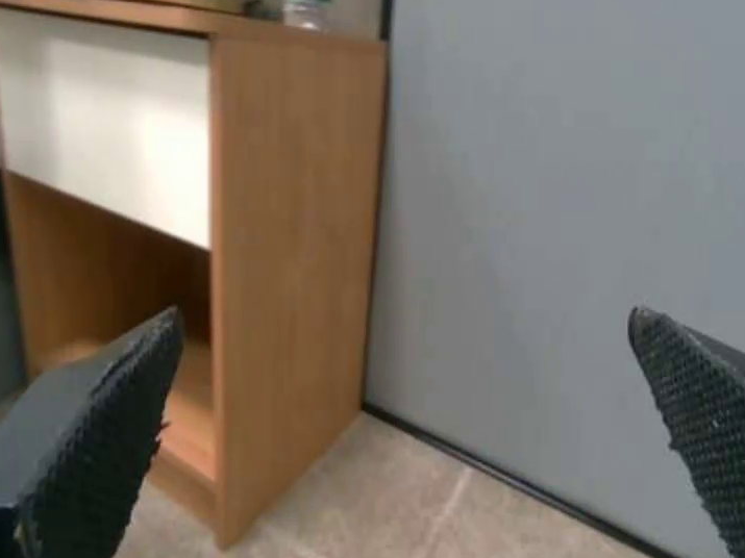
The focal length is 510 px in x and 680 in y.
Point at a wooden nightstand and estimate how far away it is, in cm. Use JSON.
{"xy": [278, 203], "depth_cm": 58.0}
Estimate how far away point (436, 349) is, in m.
0.785
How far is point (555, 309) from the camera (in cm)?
68.0
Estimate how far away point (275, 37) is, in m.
0.517
